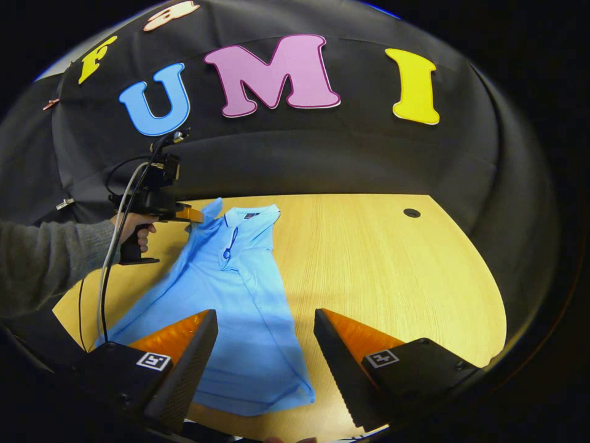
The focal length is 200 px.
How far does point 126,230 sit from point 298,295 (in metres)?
0.307

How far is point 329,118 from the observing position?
18.91 inches

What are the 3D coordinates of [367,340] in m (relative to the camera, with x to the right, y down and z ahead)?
(0.047, 0.078, 0.091)

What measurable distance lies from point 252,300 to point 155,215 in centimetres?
23.6

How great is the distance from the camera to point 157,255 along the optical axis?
0.435 m

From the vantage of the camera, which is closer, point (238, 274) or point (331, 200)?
point (238, 274)

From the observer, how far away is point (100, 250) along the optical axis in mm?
183

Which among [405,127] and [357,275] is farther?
[405,127]

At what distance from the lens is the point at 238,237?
495 mm

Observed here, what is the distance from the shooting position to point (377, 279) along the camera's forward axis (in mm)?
322

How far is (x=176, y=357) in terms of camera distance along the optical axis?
6.3 cm

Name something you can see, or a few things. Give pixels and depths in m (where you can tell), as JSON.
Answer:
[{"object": "wooden table", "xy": [390, 271], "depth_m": 0.336}, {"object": "cable", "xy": [111, 264]}, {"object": "raised sleeve", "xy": [210, 211]}, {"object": "light blue polo shirt", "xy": [243, 295], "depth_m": 0.304}]

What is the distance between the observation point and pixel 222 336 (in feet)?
0.759

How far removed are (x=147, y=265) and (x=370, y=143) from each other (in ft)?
2.432

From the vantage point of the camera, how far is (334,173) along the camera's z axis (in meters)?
0.618

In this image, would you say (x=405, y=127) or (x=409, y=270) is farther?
(x=405, y=127)

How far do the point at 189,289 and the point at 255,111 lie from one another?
21.02 inches

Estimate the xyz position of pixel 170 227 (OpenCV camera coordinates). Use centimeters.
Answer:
(-42.1, 2.1, 57.6)
